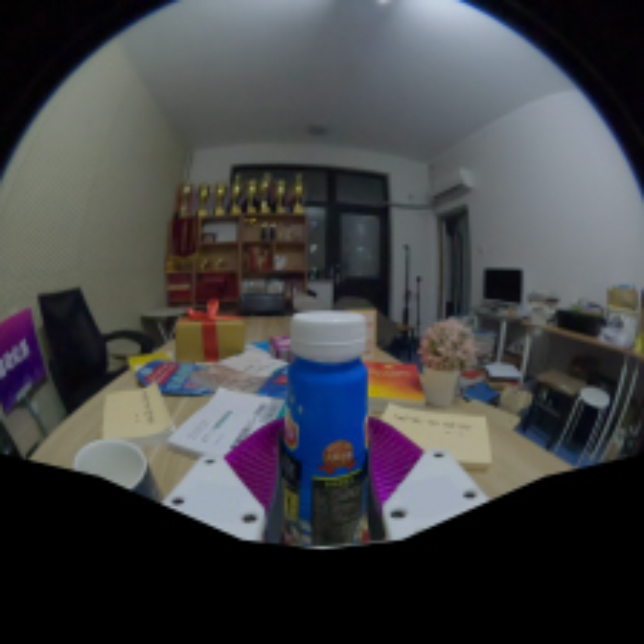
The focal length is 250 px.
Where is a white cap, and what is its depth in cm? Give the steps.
Position in the image: (329, 337)
Endpoints: (291, 336), (366, 336)
Span in the image = 366 - 291 = 75 px
Real span: about 3.0 cm
Depth = focal length * real span / span in the image = 250 * 3.0 / 75 = 10.0 cm
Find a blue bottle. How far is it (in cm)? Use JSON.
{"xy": [326, 432], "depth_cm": 9.5}
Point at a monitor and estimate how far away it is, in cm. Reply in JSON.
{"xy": [504, 288], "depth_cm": 209.5}
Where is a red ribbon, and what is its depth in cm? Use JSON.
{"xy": [211, 334], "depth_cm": 64.5}
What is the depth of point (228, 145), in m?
2.814
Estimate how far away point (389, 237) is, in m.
3.610
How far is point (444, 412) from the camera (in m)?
0.412
